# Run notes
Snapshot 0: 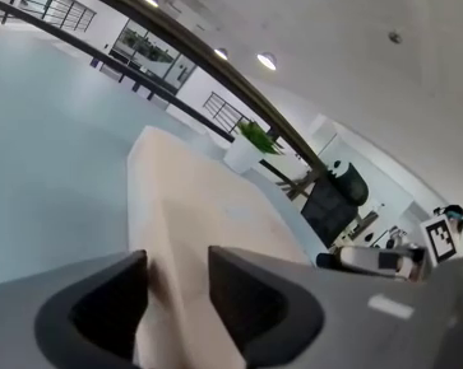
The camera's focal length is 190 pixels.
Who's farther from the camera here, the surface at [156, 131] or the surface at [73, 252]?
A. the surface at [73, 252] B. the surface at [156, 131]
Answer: B
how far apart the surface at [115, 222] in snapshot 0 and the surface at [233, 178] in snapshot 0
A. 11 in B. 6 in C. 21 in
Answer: B
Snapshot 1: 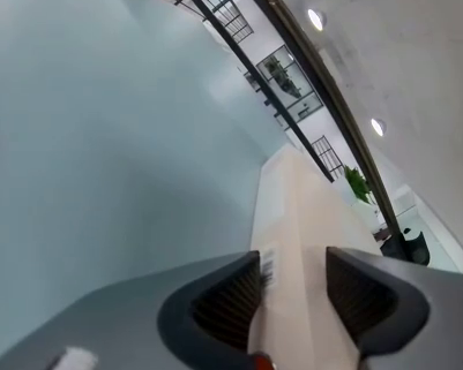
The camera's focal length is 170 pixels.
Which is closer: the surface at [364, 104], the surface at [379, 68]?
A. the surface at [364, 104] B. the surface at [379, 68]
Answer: B
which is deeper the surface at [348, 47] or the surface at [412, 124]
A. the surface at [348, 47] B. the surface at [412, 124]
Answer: A
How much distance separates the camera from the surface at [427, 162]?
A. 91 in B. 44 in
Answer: A
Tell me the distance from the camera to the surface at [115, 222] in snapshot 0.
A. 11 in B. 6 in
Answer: B
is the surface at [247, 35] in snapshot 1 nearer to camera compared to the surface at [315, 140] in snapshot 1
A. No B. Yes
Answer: B
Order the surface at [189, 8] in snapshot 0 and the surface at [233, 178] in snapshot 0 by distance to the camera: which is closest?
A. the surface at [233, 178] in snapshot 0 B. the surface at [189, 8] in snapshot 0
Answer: A
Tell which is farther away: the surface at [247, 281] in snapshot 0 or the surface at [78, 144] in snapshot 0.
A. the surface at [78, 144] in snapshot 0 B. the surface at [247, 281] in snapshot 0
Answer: A
